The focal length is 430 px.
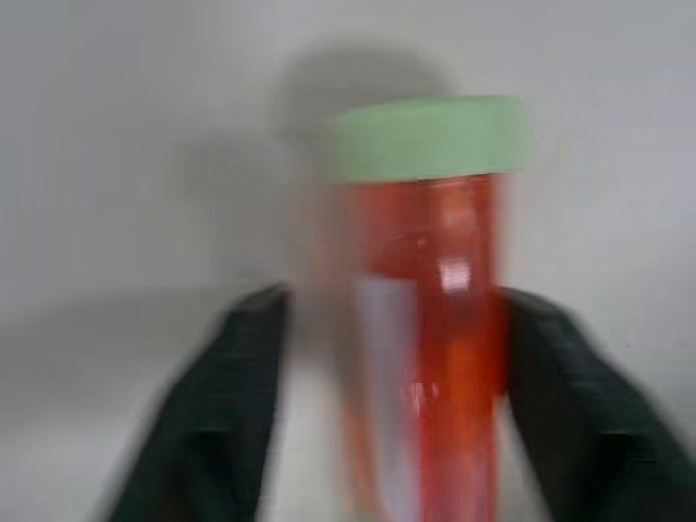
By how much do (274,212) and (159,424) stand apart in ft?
0.166

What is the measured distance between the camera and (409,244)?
0.080 meters

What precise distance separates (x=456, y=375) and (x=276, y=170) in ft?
0.189

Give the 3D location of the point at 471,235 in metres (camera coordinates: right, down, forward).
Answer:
(0.023, -0.005, 0.079)

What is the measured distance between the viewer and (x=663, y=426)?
62 millimetres

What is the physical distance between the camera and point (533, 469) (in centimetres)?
8.0

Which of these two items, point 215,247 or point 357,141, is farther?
point 215,247

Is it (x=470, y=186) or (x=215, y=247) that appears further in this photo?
(x=215, y=247)

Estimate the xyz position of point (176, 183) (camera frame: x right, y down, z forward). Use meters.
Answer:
(-0.039, -0.018, 0.096)

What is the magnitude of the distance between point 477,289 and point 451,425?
0.028 metres

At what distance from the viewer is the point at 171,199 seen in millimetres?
97

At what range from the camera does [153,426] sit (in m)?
0.063

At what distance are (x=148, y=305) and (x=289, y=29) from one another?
69 millimetres

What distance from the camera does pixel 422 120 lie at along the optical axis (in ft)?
0.233

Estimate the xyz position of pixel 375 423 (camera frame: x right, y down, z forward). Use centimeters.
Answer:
(0.6, 3.4, 9.2)

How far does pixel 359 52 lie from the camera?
0.091 m

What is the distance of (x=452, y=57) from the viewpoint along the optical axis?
92 mm

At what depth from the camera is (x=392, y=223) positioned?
0.080 m

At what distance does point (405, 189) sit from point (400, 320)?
2.5 centimetres
